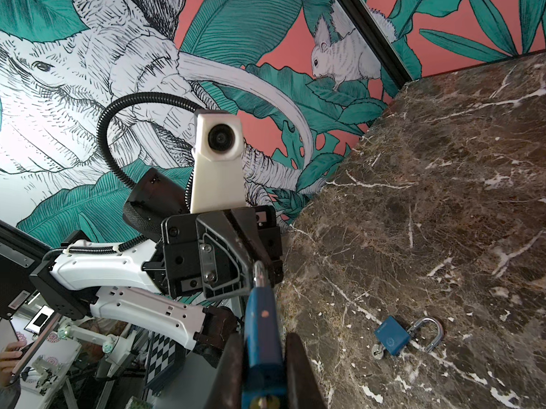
[request] What depth does the camera see point (332,379) at, in mm? Roughly is fine.
[reply] 373 mm.
[request] Distance from camera to point (10,312): does it exceed 1100 mm? True or false?
[reply] False.
[request] What's the depth of point (478,382) in this frame, in mm? Roughly is fine.
[reply] 259 mm.
